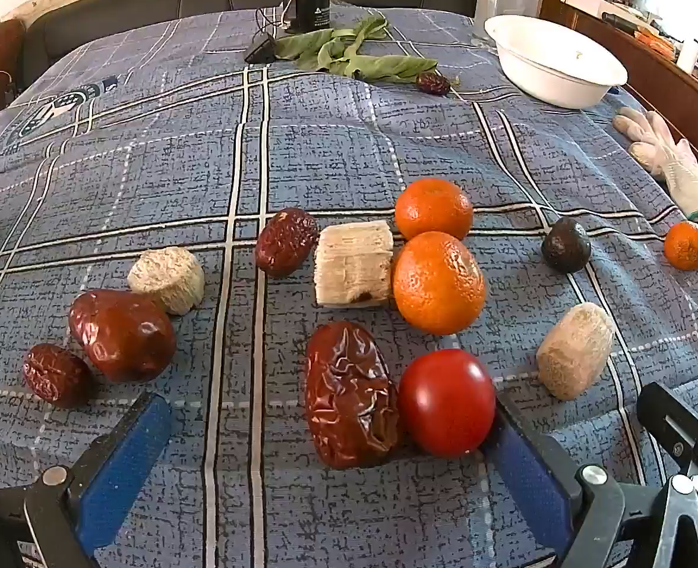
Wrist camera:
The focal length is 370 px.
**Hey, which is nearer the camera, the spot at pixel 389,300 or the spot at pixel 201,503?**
The spot at pixel 201,503

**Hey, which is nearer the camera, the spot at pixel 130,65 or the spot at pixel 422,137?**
The spot at pixel 422,137

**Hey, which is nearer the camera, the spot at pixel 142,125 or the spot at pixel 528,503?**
The spot at pixel 528,503

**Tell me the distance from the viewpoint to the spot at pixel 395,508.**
About 9.1 cm

